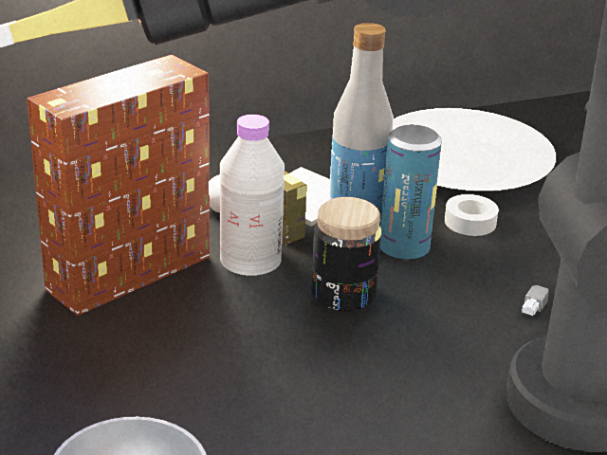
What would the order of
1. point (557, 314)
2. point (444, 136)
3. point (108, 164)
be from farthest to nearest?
point (444, 136) > point (108, 164) > point (557, 314)

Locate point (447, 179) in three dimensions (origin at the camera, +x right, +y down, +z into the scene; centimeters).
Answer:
(16.6, -5.5, 132.1)

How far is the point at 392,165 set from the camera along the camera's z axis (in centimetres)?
112.7

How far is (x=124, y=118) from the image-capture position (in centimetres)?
101.3

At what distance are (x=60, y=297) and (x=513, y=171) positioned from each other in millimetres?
561

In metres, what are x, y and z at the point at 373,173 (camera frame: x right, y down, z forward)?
(0.070, -0.054, 1.150)

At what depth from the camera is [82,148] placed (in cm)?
99.3

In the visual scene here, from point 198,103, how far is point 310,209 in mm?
228

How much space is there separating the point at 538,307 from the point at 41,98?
505 millimetres

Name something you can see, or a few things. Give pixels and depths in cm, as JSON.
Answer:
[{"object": "can", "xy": [410, 191], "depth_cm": 112.9}]

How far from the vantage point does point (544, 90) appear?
156.7 centimetres

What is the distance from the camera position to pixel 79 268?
104.8cm

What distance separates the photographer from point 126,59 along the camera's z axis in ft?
4.306

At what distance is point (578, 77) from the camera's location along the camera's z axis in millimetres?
1578

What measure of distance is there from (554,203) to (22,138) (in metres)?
0.669

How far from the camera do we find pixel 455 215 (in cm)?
122.1

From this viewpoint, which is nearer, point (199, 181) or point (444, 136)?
point (199, 181)

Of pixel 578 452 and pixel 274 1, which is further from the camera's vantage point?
pixel 578 452
